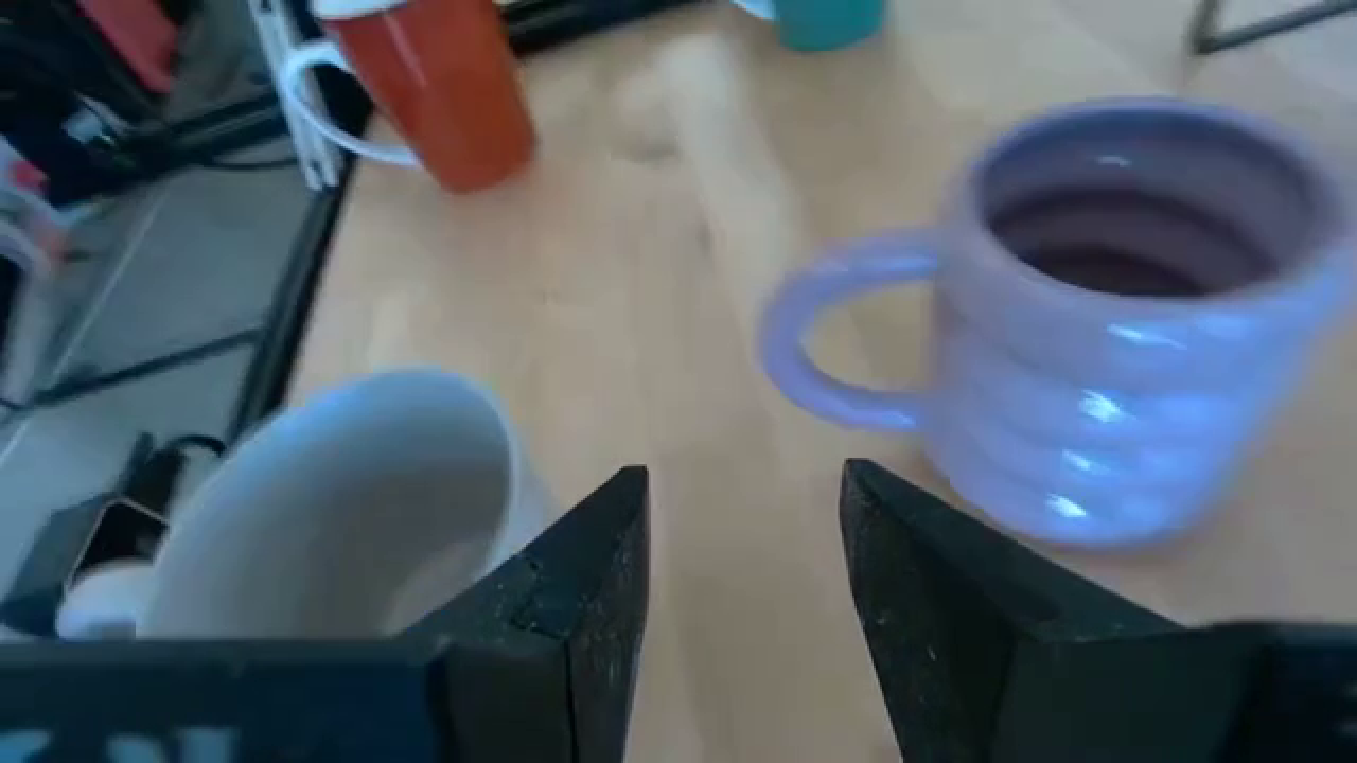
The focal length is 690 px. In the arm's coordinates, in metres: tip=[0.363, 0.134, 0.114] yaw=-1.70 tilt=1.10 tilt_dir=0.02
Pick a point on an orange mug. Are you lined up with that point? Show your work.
Orange mug: at (427, 51)
Where the gripper would land if lowered straight down: (837, 718)
Gap right in the picture ~ -0.159 m
Gap up in the picture ~ 0.312 m
Picture right, in the arm's axes = (cos(yaw), sin(yaw)) = (cos(-1.70), sin(-1.70)) = (-0.129, -0.992)
Picture up, in the arm's axes = (-sin(yaw), cos(yaw)) = (0.992, -0.129)
Move = gap right * picture right + gap up * picture up = -0.159 * (-0.129, -0.992) + 0.312 * (0.992, -0.129) = (0.330, 0.117) m
Target = tip + move = (0.363, 0.134) + (0.330, 0.117) = (0.693, 0.251) m
Distance to move = sqrt(0.330**2 + 0.117**2) = 0.350 m
Lined up (within 0.02 m)? 0.350 >= 0.02, so no
